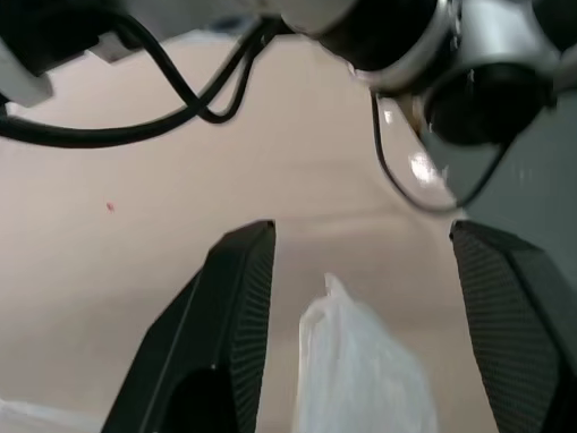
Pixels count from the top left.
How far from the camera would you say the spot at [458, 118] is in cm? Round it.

About 23 centimeters.

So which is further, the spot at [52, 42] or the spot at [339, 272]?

the spot at [339, 272]

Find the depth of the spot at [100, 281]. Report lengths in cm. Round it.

It's about 29 centimeters away.

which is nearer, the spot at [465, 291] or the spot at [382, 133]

Should be the spot at [465, 291].

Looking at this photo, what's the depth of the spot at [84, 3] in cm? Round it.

Close to 15 centimeters.

